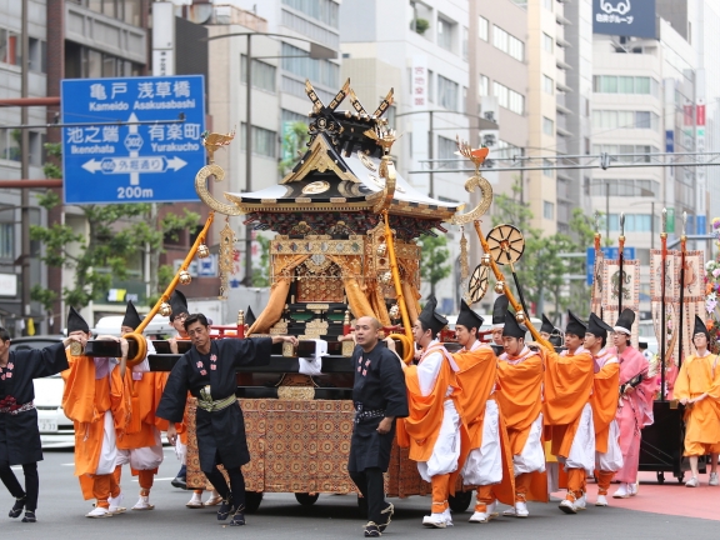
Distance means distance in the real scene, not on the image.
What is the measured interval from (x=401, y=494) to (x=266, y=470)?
1267 millimetres

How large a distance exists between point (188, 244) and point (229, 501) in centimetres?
4159

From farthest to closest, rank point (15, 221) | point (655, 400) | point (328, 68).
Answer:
1. point (328, 68)
2. point (15, 221)
3. point (655, 400)

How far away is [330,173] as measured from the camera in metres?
17.2

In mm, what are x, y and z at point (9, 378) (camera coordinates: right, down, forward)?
(-3105, 957, 14517)

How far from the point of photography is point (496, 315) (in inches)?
653

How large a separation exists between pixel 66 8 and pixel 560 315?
3688cm

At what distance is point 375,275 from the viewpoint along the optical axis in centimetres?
1692

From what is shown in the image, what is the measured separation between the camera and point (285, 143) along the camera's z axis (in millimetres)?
55352

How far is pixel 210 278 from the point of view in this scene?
57297 millimetres

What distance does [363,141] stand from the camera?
59.8 ft

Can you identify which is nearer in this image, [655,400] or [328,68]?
[655,400]

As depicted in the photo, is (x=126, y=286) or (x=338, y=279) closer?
(x=338, y=279)

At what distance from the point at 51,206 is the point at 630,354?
24258 millimetres

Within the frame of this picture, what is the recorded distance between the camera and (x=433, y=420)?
14.2 meters

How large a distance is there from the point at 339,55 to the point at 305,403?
166 ft

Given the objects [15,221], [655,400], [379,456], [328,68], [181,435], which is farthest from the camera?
[328,68]

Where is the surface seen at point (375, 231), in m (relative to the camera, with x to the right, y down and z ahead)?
(0.16, -0.39, 16.78)

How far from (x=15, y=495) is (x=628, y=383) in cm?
701

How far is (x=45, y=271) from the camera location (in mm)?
47591

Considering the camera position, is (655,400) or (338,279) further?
(655,400)

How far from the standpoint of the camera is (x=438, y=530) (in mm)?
13943

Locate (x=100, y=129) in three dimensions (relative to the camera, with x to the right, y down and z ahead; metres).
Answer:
(-4.76, -2.58, 30.06)
